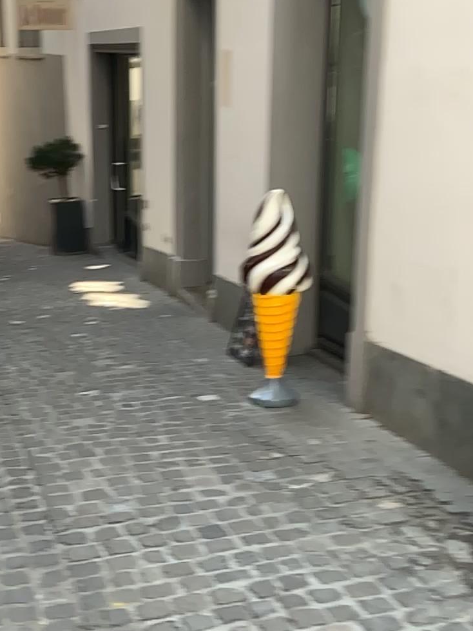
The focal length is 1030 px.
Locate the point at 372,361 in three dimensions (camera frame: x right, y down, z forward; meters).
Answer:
(0.56, 0.19, 4.34)

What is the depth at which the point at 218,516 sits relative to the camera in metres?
3.30

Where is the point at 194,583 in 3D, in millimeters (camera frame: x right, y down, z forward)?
(-118, 746, 2850)

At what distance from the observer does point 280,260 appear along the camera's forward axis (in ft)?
15.5

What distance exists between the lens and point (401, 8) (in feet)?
12.6

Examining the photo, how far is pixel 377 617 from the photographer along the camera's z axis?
8.66 ft

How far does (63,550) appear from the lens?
3070 millimetres

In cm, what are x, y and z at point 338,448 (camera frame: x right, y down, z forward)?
(39, 51, 394)

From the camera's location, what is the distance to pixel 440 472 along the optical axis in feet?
11.9

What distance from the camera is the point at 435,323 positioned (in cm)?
372

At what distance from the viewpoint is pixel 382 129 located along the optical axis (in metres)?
4.10

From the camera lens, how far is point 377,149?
13.7 feet
